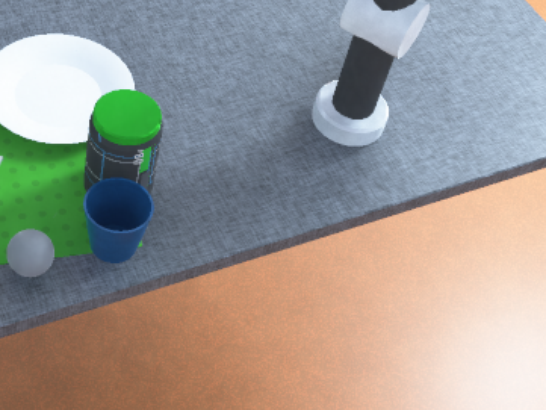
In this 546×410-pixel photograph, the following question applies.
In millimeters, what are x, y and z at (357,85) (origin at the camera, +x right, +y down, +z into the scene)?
(111, -159, 1459)

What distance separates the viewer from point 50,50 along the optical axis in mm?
1509

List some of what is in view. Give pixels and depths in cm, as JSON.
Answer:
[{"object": "ball", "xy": [31, 253], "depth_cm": 124.1}, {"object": "cup", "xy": [118, 214], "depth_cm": 133.8}]

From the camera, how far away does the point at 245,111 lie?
5.006ft

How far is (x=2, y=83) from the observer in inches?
57.21

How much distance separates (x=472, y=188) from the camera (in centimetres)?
154.4

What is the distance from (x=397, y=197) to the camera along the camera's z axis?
1.478 metres

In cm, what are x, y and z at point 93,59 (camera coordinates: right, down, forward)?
(-25.3, -20.5, 151.3)

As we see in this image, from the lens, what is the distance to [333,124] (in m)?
1.497

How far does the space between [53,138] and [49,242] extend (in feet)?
0.639

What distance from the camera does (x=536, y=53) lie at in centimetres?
172.1

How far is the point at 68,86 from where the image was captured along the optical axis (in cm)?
148.3
